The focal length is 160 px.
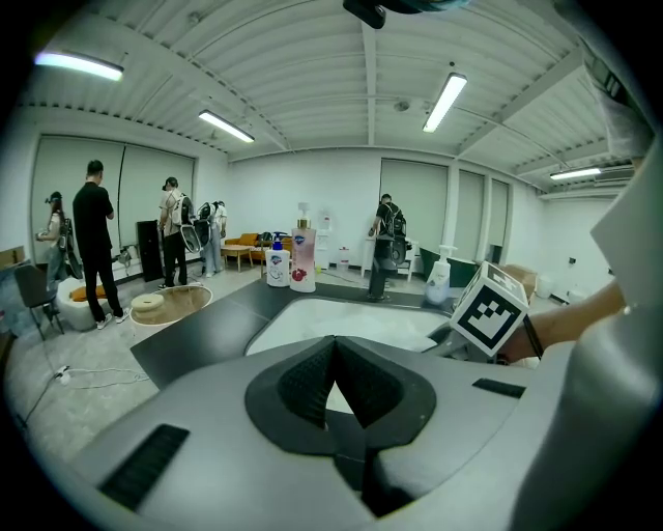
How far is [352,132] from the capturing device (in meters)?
2.58

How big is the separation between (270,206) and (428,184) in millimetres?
3688

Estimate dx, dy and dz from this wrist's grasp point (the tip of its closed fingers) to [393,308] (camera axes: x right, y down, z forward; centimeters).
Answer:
(14.9, 6.7, 27.2)

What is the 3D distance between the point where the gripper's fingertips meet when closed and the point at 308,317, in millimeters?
245

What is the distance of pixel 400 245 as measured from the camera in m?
2.45

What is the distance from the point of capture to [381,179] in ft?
10.12

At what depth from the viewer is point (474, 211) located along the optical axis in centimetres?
274.9

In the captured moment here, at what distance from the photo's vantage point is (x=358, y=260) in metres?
3.48

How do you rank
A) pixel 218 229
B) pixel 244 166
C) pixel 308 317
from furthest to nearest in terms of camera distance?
pixel 244 166
pixel 218 229
pixel 308 317

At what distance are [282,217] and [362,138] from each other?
2.51 m

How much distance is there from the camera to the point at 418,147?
2.53 metres

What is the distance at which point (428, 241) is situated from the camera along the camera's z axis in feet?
10.38

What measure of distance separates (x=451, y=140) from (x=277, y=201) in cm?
400.7

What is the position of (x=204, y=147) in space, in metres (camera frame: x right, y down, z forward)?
(-3.115, -2.787, 2.670)

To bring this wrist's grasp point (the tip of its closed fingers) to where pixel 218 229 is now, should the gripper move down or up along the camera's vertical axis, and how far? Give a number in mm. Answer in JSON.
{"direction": "up", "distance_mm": 626}

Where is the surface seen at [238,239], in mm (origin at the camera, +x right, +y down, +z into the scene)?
(-2427, -594, 3701)

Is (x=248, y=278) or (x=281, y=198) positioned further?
(x=281, y=198)

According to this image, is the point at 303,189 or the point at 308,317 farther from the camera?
the point at 303,189

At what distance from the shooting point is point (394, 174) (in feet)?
9.87

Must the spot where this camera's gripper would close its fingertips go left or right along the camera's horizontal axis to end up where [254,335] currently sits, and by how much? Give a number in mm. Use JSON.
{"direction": "left", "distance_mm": 149}

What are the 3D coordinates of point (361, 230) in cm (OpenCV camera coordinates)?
(62.0, -67.9, 334.2)

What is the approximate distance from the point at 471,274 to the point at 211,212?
197.62 inches

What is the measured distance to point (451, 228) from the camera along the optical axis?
9.514ft

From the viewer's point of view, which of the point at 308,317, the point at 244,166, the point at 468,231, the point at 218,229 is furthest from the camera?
the point at 244,166

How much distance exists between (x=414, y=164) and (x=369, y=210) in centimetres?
146.9

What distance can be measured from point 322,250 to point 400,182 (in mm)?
2252
